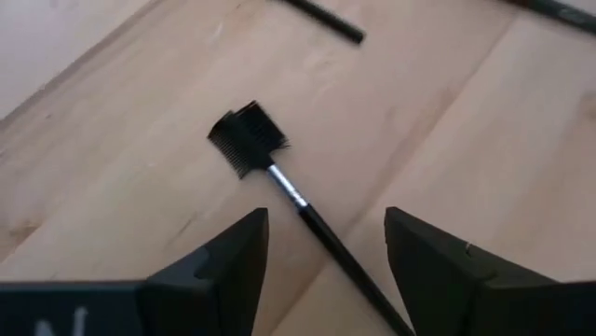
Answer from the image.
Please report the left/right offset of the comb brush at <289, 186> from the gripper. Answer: left 15 millimetres
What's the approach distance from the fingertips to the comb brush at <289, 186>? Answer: 18 millimetres
